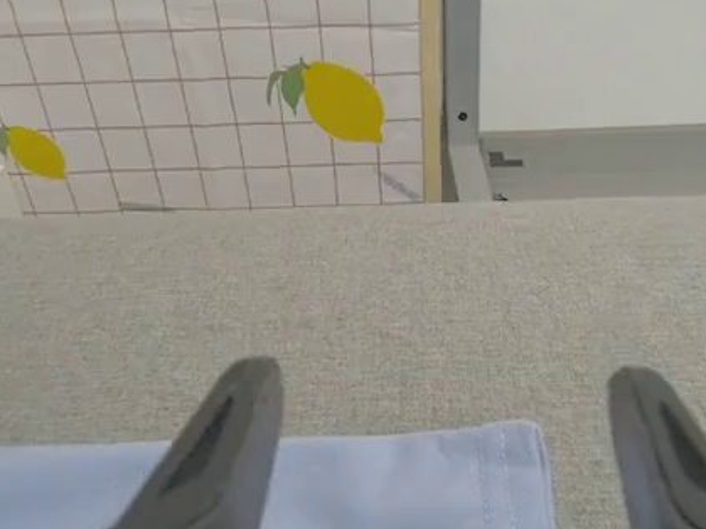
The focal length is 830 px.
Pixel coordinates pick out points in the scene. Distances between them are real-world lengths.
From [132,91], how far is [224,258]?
1.911ft

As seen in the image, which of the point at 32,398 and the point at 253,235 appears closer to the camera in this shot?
the point at 32,398

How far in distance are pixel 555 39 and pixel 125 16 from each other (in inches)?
19.24

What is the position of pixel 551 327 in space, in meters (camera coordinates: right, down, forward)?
(0.075, 0.024, 0.307)

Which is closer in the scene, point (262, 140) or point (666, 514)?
point (666, 514)

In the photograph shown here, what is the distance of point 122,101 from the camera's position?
90.0cm

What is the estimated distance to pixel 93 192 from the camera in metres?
0.963

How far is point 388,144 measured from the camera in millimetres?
913

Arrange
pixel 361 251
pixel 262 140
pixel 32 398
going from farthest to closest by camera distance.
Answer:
pixel 262 140
pixel 361 251
pixel 32 398

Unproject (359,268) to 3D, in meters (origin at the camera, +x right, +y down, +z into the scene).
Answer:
(0.004, 0.002, 0.352)

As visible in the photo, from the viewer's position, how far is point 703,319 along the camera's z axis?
1.006 feet

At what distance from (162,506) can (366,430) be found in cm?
18.5

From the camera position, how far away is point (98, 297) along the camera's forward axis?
13.46 inches

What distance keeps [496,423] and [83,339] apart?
0.513ft

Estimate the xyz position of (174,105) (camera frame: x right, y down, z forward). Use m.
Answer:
(-0.184, -0.165, 0.899)

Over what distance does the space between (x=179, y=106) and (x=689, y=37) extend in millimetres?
602

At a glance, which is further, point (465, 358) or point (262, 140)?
point (262, 140)

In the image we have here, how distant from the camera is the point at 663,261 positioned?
34.7 cm

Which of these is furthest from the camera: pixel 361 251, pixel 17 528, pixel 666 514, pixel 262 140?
pixel 262 140

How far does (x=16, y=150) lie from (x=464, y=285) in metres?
0.741

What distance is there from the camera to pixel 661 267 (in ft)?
1.122

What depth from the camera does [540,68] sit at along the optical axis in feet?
3.338

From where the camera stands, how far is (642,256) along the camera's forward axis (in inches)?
13.82
